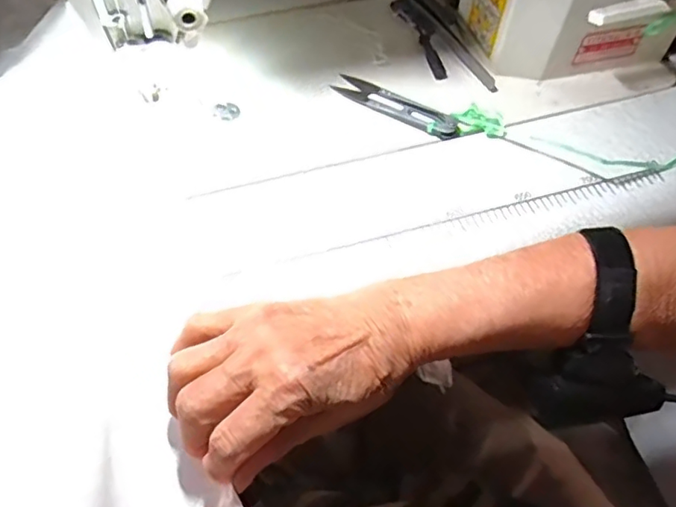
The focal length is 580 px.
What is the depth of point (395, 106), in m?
0.415
